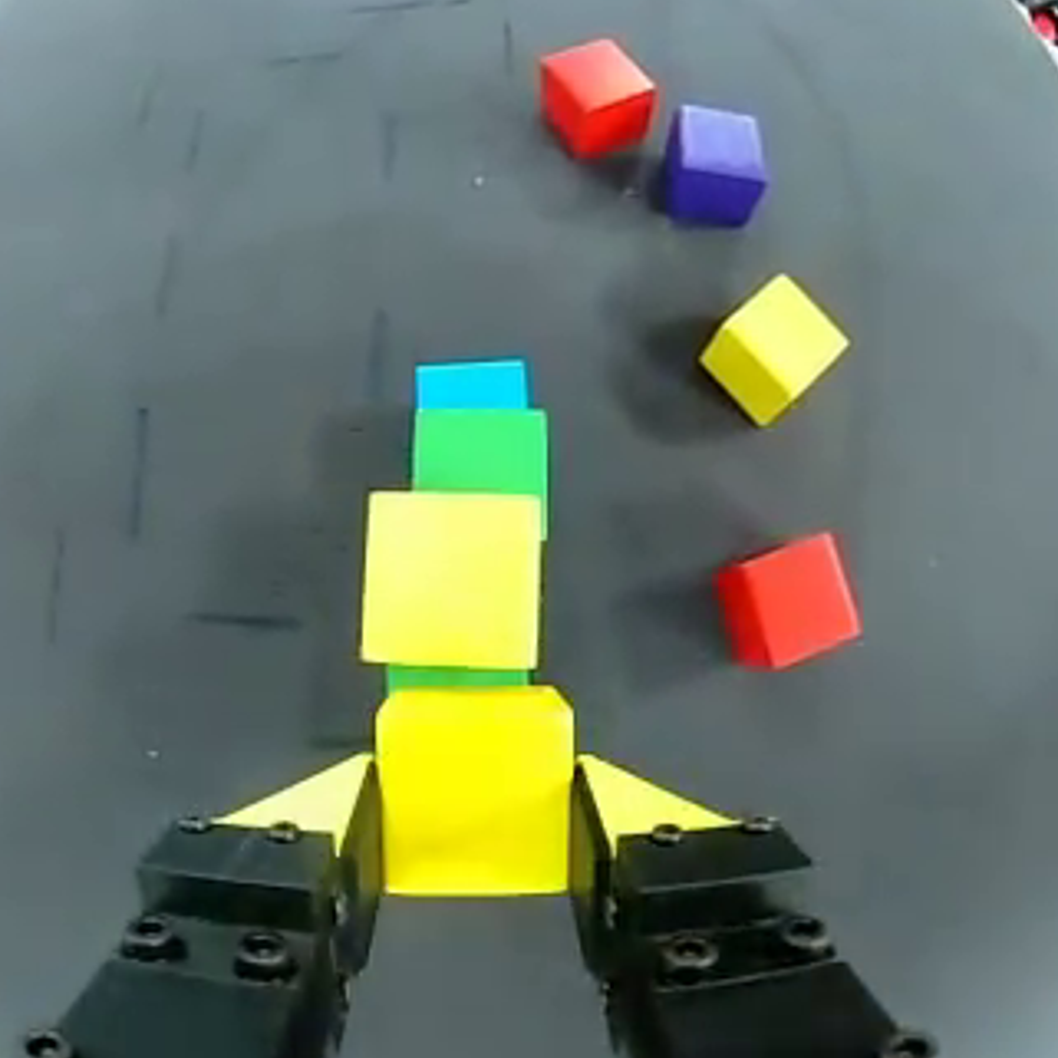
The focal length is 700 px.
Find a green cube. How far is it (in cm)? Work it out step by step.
Location: (466, 453)
Endpoints: (413, 469), (545, 469)
Apparent span = 545 − 413 = 132 px
Actual span ≈ 2.9 cm
Distance = focal length × actual span / apparent span = 700 × 2.9 / 132 = 15.4 cm
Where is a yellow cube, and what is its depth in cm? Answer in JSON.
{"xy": [782, 341], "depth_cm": 18.7}
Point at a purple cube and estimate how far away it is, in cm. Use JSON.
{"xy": [716, 176], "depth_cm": 20.2}
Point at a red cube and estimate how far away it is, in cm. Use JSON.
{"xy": [598, 93], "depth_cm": 20.8}
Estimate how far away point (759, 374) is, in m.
0.19
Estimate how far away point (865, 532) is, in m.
0.20
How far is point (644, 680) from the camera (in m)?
0.20
